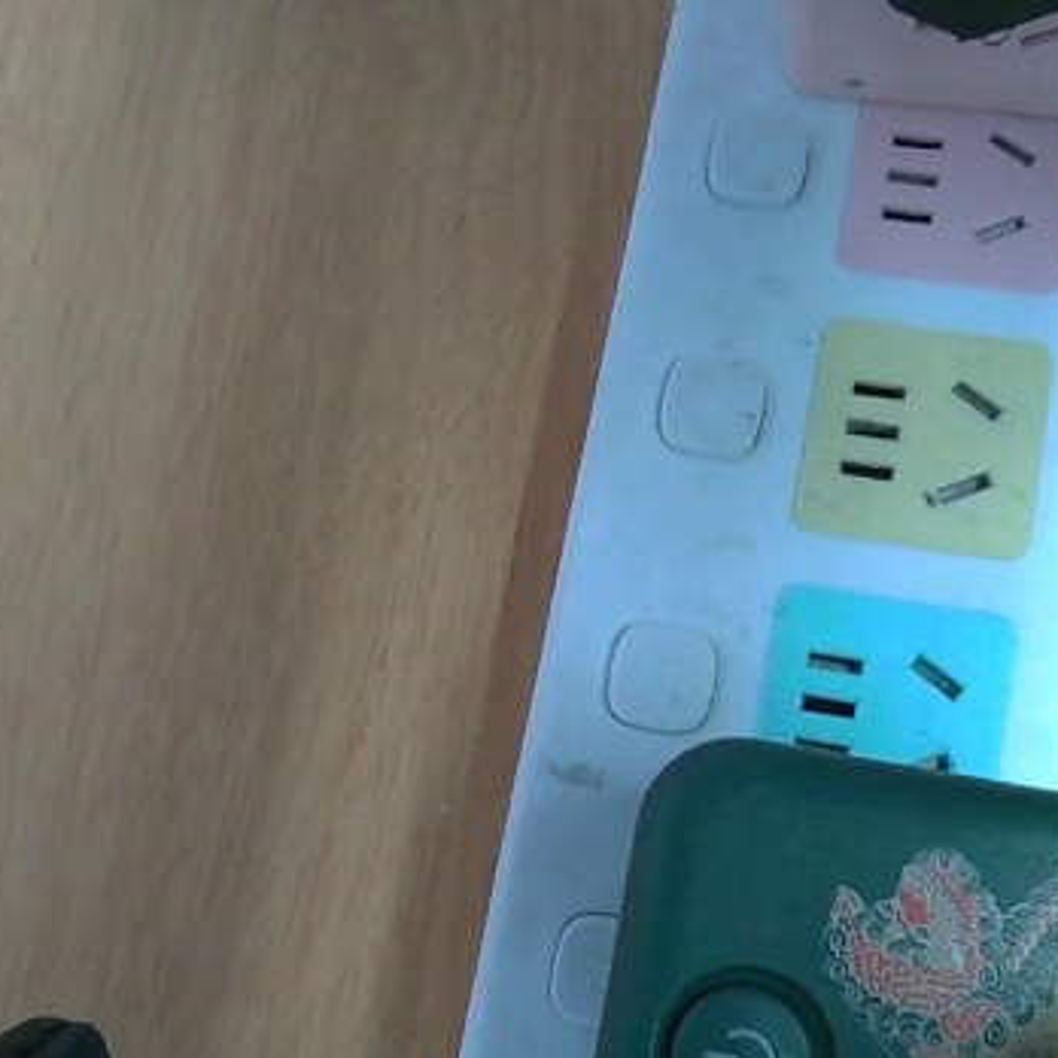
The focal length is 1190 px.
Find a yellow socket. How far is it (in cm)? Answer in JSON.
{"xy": [922, 436], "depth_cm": 17.3}
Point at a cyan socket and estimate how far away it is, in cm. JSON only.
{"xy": [886, 679], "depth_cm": 16.7}
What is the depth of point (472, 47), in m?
0.229
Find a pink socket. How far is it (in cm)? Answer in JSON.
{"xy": [962, 199], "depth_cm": 18.0}
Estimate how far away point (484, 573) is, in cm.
20.9
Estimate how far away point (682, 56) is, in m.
0.190
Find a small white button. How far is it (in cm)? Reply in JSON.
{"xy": [712, 405], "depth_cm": 17.8}
